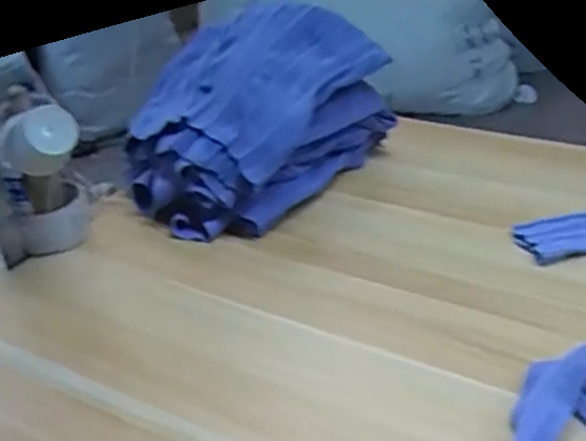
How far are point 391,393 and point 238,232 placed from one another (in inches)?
11.41

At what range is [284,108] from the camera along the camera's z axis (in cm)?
71.0

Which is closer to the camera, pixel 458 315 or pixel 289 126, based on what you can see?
pixel 458 315

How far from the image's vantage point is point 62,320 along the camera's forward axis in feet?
1.88

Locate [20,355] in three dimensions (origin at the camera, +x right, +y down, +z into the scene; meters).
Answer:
(-0.225, 0.112, 0.567)

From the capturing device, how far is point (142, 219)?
2.479 feet

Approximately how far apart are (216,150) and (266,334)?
25.5 cm

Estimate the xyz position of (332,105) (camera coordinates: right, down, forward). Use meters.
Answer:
(0.043, -0.126, 0.756)

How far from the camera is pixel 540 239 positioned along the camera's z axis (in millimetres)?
649

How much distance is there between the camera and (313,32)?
0.77m

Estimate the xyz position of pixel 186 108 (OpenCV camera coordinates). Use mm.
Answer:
(-120, -126, 780)

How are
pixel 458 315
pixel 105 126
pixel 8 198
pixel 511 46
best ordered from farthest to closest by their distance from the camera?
1. pixel 511 46
2. pixel 105 126
3. pixel 8 198
4. pixel 458 315

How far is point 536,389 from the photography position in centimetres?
46.5

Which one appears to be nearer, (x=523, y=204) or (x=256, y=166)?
(x=256, y=166)

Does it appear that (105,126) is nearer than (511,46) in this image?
Yes

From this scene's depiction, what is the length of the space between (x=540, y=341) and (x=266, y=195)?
29.4 centimetres

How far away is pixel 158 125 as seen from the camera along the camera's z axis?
0.77 m

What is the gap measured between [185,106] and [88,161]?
1601 millimetres

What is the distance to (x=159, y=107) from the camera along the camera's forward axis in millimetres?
783

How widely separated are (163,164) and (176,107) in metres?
0.08

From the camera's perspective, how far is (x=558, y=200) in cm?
75.8

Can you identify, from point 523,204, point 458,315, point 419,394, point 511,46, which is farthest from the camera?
point 511,46

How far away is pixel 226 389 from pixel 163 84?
417mm
